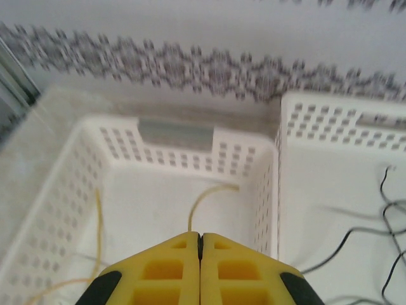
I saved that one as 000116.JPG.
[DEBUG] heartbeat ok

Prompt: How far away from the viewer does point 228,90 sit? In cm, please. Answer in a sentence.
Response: The camera's distance to point 228,90 comes out to 33.3 centimetres.

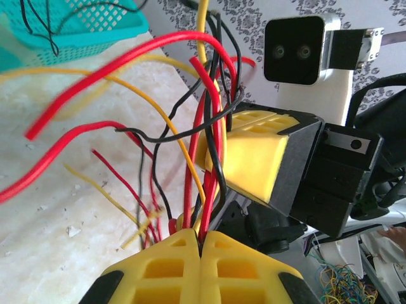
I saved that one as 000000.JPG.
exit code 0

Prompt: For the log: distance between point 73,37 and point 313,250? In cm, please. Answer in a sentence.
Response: As the crow flies, point 73,37 to point 313,250 is 79.8 centimetres.

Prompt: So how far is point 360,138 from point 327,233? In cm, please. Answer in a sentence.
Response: Point 360,138 and point 327,233 sit about 6.0 centimetres from each other.

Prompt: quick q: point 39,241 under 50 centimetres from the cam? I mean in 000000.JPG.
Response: yes

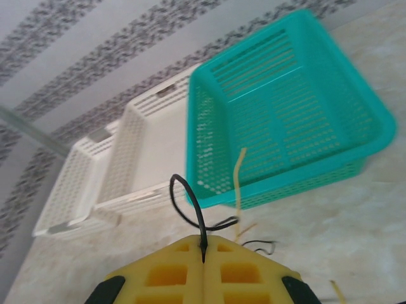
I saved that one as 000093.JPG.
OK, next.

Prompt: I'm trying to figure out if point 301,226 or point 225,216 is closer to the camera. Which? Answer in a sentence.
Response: Of point 225,216 and point 301,226, the one nearer the lens is point 301,226.

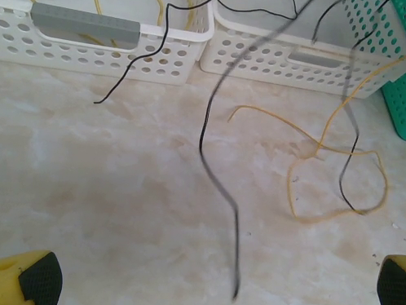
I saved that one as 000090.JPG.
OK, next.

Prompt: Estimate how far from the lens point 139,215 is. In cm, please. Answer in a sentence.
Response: In camera coordinates, point 139,215 has a depth of 27.5 centimetres.

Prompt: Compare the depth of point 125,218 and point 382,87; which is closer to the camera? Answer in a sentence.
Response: Comparing point 125,218 and point 382,87, the smaller distance from the camera belongs to point 125,218.

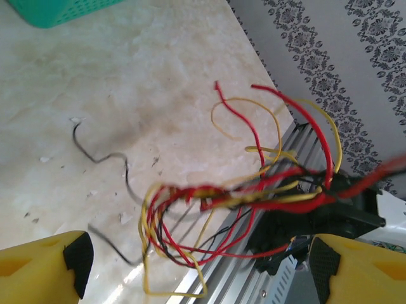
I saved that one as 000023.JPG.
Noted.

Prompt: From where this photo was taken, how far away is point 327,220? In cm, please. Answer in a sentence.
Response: Seen from the camera, point 327,220 lies at a depth of 33.9 centimetres.

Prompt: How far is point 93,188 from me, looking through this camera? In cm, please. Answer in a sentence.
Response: Point 93,188 has a depth from the camera of 25.2 centimetres.

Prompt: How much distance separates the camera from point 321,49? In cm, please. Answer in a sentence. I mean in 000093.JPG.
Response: The camera's distance to point 321,49 comes out to 39.7 centimetres.

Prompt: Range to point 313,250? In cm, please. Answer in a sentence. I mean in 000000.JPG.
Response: The z-distance from the camera to point 313,250 is 74.6 centimetres.

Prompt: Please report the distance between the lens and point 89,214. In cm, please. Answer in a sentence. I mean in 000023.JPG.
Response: The estimated depth of point 89,214 from the camera is 24.3 centimetres.

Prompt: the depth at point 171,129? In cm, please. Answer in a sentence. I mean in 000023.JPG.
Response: Looking through the camera, point 171,129 is about 34.0 centimetres away.

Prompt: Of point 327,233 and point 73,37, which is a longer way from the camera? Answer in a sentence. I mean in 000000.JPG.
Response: In terms of distance to the camera, between point 327,233 and point 73,37 the larger belongs to point 73,37.

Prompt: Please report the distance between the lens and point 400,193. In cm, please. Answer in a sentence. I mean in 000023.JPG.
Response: The distance between the lens and point 400,193 is 61.3 centimetres.

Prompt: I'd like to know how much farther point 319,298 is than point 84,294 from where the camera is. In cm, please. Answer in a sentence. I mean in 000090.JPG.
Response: Along the optical axis, point 319,298 is offset behind point 84,294 by 4.6 centimetres.

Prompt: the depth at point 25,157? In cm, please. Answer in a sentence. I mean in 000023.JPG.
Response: The distance between the lens and point 25,157 is 22.1 centimetres.

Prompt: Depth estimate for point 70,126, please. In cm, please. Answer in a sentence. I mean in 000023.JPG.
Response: Point 70,126 sits 25.4 centimetres from the camera.

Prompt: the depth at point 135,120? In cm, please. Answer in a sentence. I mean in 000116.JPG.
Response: Along the camera's viewing axis, point 135,120 is 26.3 centimetres out.

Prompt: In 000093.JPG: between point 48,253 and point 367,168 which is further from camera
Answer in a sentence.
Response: Comparing point 48,253 with point 367,168, the object at greater depth is point 48,253.

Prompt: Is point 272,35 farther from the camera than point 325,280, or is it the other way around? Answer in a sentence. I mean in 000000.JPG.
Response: Looking at point 272,35 and point 325,280, the one further back is point 325,280.

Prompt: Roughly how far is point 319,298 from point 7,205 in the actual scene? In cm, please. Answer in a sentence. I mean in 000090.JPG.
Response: Taking depth into account, point 319,298 and point 7,205 are 27.2 centimetres apart.

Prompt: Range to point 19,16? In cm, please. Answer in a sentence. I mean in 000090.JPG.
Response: Relative to the camera, point 19,16 sits at a depth of 24.5 centimetres.

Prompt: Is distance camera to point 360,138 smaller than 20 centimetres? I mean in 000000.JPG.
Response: yes

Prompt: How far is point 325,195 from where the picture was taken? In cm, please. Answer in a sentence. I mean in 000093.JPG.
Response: The z-distance from the camera to point 325,195 is 35.3 centimetres.

